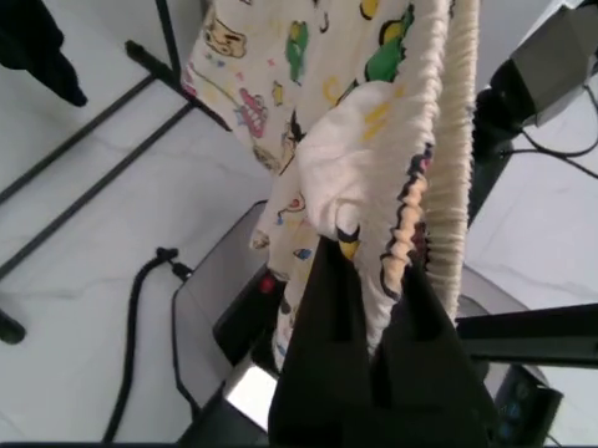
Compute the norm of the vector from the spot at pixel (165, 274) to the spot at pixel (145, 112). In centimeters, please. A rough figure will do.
46 centimeters
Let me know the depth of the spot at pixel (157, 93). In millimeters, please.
1163 millimeters
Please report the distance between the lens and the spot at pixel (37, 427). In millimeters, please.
837 millimeters
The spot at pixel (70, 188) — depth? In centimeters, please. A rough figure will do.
103 centimeters
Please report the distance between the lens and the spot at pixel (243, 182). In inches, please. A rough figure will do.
43 inches
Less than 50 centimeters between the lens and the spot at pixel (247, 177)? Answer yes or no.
No
